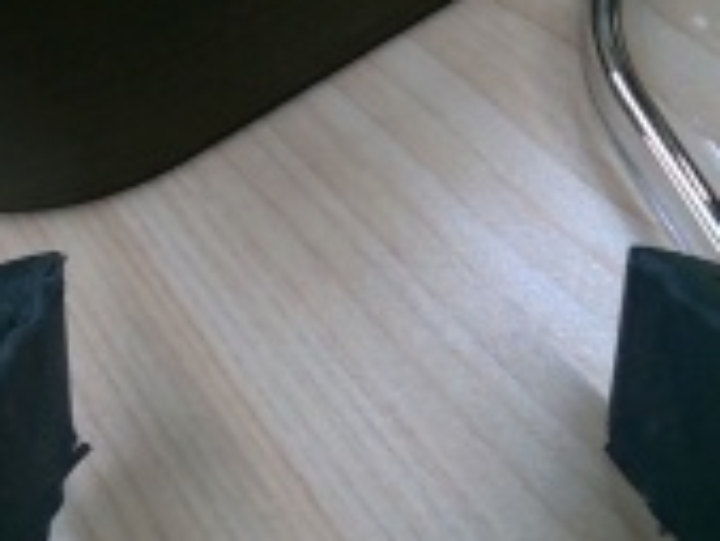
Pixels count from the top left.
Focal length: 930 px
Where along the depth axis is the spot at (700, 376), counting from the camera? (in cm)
It's about 7.9 cm away.
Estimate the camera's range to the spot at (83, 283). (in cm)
Close to 12.1 cm.
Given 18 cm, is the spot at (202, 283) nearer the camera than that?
yes
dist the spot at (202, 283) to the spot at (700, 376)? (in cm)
Just about 6.4 cm.
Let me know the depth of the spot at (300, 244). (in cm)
Maybe 12.3 cm.
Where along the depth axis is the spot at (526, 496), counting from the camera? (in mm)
That's 106 mm.
